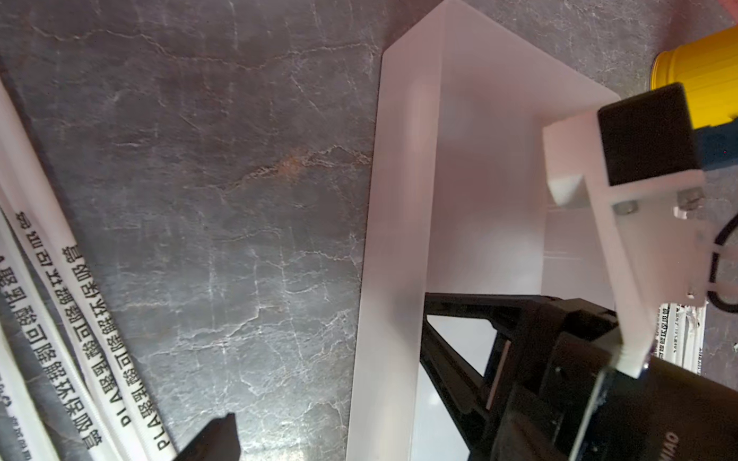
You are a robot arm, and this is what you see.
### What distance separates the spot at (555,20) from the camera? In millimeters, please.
~315 millimeters

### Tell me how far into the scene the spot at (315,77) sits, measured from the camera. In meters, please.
~0.201 meters

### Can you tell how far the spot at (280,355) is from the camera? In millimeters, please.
~189 millimeters

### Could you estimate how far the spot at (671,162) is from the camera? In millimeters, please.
~122 millimeters

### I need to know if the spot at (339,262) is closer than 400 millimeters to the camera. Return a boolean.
true

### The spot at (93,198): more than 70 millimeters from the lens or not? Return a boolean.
true

